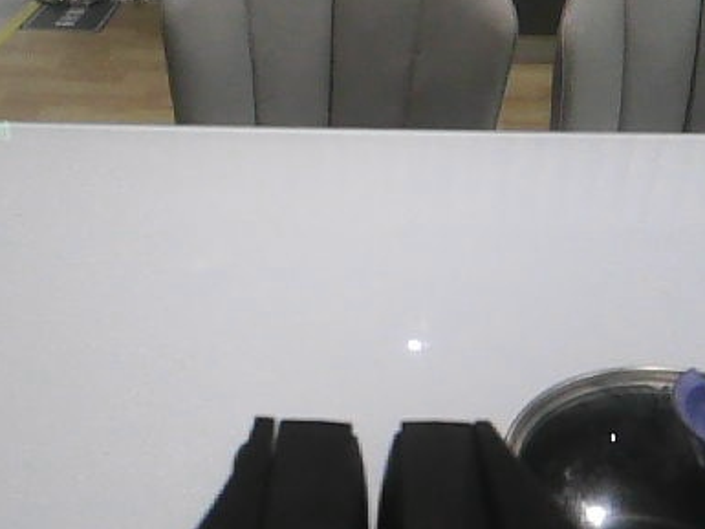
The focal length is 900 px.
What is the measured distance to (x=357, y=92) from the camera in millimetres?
1347

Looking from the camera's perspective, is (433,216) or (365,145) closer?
(433,216)

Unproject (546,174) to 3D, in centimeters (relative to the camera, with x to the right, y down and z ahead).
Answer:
(17.5, -8.1, 80.4)

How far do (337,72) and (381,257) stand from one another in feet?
2.404

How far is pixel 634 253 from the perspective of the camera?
0.688 metres

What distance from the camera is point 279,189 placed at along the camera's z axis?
76.0 cm

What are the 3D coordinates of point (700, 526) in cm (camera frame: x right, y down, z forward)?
(13.1, 9.8, 33.6)

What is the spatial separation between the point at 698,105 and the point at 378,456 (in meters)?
1.046

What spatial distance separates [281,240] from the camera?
687mm

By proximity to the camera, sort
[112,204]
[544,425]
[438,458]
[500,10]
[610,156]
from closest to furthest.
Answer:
[438,458] < [544,425] < [112,204] < [610,156] < [500,10]

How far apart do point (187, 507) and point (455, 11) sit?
3.099 feet

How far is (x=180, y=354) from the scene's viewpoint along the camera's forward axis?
56.0cm

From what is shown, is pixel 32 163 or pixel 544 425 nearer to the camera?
pixel 544 425

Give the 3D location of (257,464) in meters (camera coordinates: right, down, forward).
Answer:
(-0.011, 0.023, 0.103)

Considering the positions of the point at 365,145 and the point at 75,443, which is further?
the point at 365,145

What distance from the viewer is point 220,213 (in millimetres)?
719

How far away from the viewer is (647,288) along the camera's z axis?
2.117 feet

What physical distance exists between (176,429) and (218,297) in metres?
0.134

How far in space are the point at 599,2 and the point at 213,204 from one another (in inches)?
28.69

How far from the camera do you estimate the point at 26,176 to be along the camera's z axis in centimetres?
75.4

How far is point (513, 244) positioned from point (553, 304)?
3.32 inches

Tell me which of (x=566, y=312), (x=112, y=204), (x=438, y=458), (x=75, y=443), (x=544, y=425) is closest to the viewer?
(x=438, y=458)

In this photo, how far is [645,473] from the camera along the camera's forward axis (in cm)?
36.8
